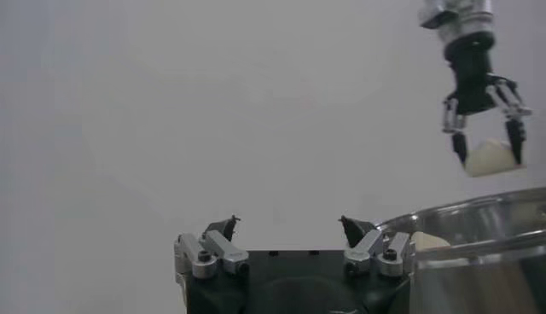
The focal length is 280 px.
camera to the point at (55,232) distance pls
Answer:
It's roughly 60.4 cm from the lens.
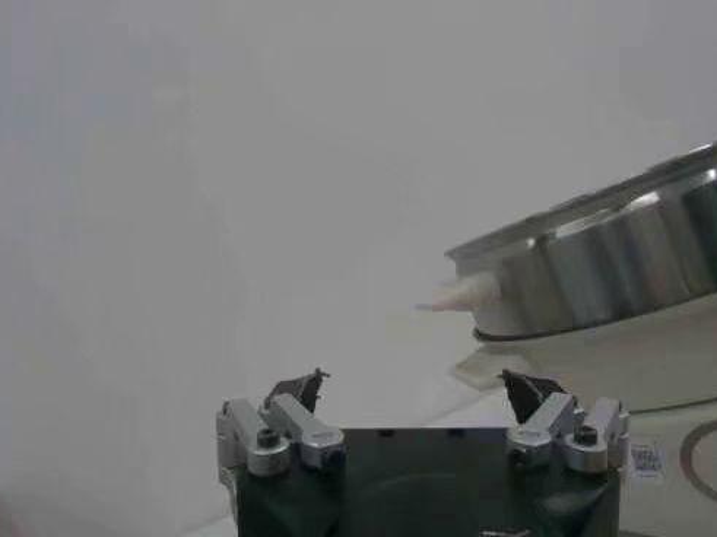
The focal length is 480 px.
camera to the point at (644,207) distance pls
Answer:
It's roughly 25.3 cm from the lens.
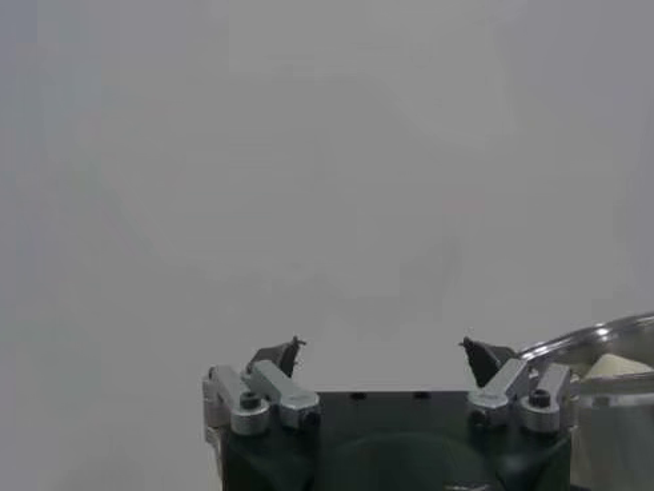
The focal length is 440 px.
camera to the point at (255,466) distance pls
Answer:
It's roughly 12.7 cm from the lens.
